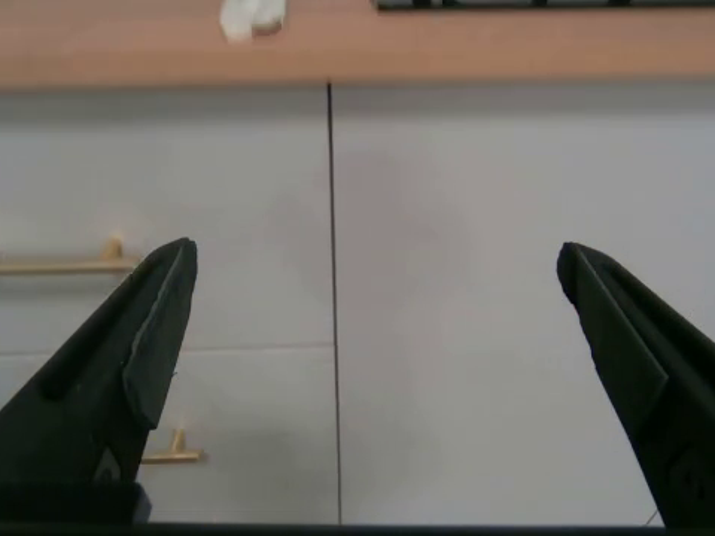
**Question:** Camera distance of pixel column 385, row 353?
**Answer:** Approx. 475mm.

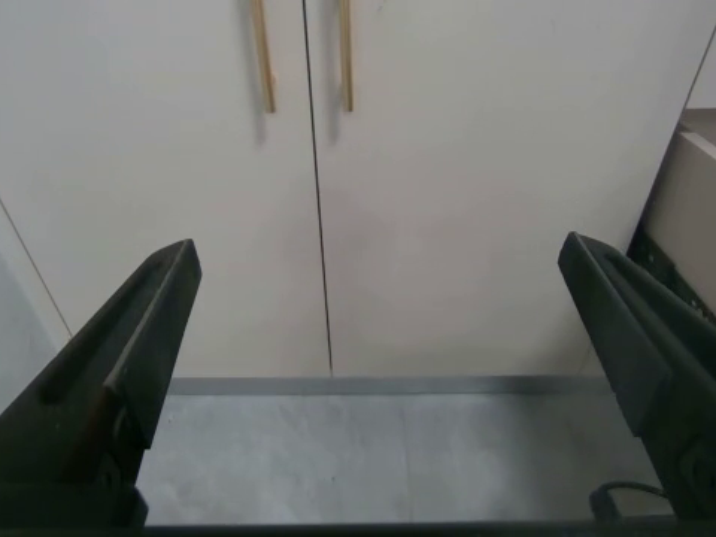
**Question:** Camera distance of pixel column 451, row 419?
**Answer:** Approx. 888mm.

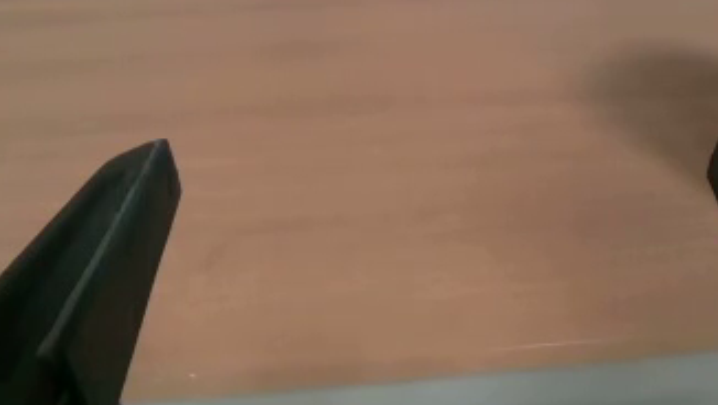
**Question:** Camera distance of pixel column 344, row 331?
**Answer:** Approx. 387mm.

